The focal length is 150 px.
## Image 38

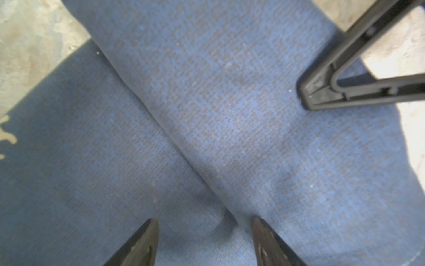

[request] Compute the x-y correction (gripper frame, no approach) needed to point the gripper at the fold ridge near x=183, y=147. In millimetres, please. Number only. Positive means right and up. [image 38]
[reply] -15, 40
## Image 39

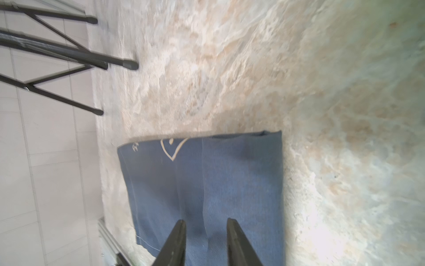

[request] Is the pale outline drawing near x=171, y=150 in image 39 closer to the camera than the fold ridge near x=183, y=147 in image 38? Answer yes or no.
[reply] no
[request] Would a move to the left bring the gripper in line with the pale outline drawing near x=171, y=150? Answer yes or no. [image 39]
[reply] yes
